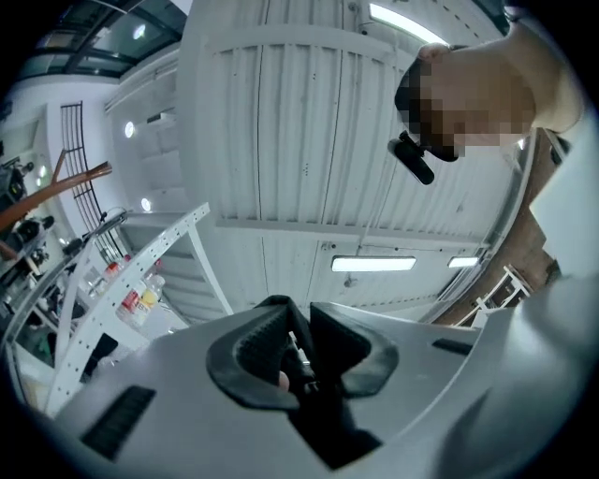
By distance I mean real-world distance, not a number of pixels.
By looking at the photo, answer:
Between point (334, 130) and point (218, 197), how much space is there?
1470 millimetres

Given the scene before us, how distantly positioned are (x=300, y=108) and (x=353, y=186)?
97.2 cm

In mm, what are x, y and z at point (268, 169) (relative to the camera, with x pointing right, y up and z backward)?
(-291, 723, -1390)

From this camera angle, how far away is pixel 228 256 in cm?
209.9

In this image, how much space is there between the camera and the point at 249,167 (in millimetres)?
1372

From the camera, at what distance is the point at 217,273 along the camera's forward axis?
234.8 cm

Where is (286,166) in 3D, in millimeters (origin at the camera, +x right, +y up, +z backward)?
(-94, 751, -1371)

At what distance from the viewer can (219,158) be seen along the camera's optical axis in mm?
1293

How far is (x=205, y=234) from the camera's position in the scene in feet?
6.022

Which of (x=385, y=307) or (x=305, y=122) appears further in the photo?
(x=385, y=307)

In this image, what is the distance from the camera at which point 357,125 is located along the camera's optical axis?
3.653 feet

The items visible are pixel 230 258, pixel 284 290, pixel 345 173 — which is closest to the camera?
pixel 345 173

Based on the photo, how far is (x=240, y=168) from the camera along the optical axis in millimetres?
1375

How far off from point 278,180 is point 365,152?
970mm

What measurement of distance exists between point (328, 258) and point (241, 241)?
1288 millimetres

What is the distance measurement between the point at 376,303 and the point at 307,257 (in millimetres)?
2425

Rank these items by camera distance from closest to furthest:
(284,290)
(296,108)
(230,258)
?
(296,108) < (230,258) < (284,290)

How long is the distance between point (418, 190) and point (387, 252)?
1.027 metres

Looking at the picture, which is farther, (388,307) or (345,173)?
(388,307)

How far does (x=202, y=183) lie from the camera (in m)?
1.427

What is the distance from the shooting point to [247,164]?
1348 mm

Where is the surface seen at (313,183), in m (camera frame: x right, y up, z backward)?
(0.186, 0.598, -1.482)

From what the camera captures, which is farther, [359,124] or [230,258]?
[230,258]
